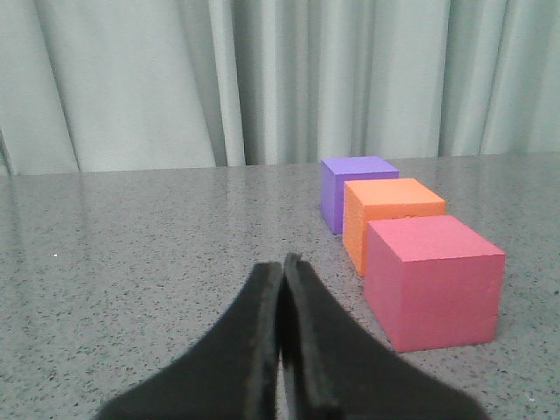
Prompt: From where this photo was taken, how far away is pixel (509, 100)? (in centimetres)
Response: That's 66.9 cm.

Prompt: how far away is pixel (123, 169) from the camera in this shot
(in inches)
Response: Depth: 25.3 in.

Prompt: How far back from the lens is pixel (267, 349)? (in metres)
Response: The camera is 0.078 m from pixel (267, 349).

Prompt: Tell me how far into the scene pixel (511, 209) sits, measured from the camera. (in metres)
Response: Somewhere near 0.458 m.

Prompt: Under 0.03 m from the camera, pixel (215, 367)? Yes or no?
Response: no

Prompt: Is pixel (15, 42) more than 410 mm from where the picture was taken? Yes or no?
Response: yes

